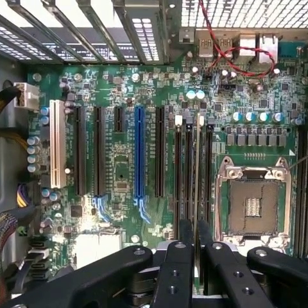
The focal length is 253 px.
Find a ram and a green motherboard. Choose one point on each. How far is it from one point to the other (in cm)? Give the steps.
Ram: pixel (196, 172), depth ≈ 25.5 cm
Green motherboard: pixel (122, 161), depth ≈ 26.1 cm
Difference across the image ≈ 7.6 cm
Depth difference = 26.1 - 25.5 = 0.6 cm
Straight-line distance = √(difference across the image² + depth difference²) = √(7.6² + 0.6²) = 7.6 cm
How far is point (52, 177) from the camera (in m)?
0.247
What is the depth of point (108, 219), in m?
0.251
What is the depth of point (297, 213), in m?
0.258
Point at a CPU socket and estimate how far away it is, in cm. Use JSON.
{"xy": [255, 205], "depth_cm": 26.0}
